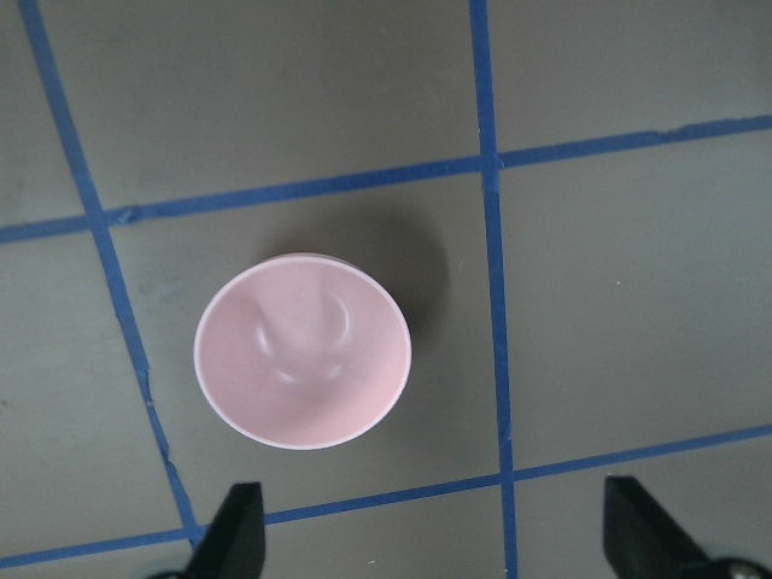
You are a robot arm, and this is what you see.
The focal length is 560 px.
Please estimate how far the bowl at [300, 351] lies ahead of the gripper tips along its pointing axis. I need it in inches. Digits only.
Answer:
8.0
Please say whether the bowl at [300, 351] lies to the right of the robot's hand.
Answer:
Nope.
